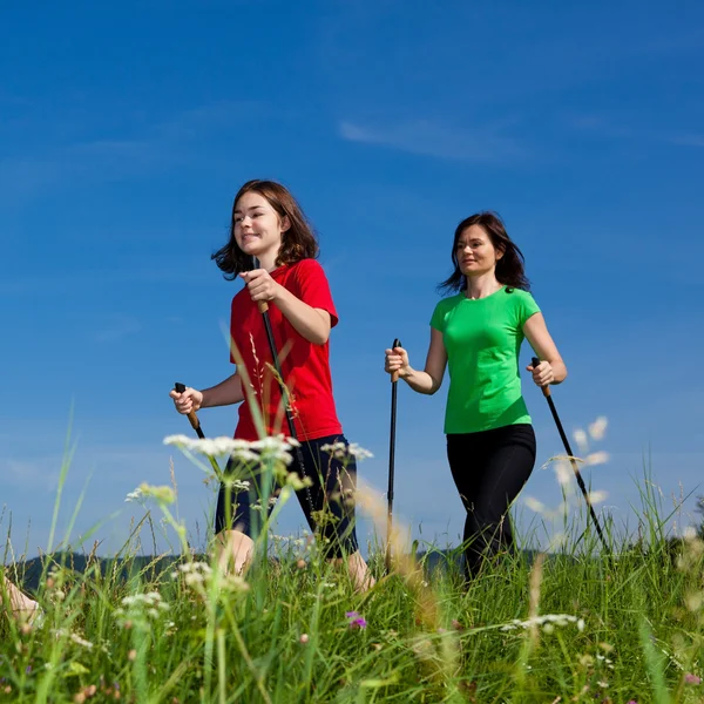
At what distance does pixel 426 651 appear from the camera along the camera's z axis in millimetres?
3295

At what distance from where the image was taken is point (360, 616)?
11.8 feet

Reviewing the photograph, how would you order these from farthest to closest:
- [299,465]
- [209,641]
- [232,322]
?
[232,322]
[299,465]
[209,641]

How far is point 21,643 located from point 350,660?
1123 mm

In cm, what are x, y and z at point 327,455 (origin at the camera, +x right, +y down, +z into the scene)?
(-14, 60, 529)

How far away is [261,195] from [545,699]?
360cm

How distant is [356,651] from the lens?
3326 mm

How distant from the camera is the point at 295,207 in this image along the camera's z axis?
6.00 metres

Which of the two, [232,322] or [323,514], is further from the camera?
[232,322]

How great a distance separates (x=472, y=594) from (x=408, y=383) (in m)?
2.09

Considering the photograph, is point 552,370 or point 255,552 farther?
point 552,370

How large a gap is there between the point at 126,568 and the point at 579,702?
2.98m

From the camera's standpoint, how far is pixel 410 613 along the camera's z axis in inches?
154

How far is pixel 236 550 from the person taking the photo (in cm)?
481

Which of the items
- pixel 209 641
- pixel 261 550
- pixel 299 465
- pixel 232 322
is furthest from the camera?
pixel 232 322

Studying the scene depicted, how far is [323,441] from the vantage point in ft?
17.5

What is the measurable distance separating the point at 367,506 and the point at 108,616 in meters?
1.49

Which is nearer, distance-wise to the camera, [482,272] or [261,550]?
[261,550]

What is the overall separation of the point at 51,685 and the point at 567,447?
472cm

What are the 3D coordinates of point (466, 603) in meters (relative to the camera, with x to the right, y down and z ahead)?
(0.52, 1.13, 4.12)

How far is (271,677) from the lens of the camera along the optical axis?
2803 mm

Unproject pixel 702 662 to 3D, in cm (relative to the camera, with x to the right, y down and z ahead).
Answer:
(160, 142, 417)

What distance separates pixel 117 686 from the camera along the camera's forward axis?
2732mm
